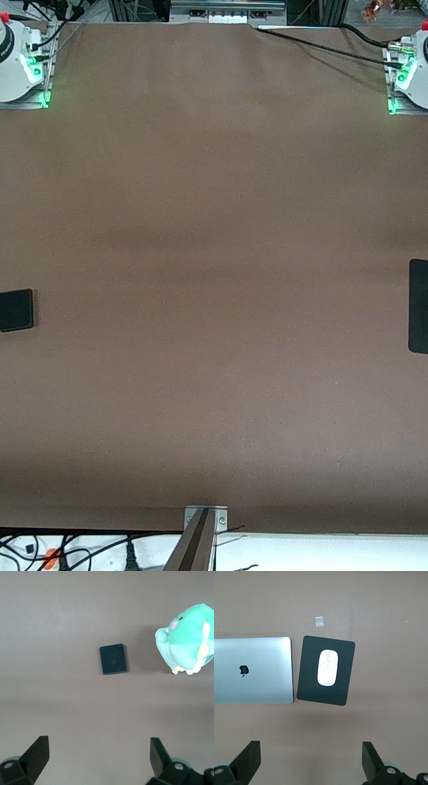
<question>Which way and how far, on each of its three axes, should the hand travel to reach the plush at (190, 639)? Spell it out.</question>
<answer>right sixteen centimetres, up eleven centimetres, forward seventeen centimetres</answer>
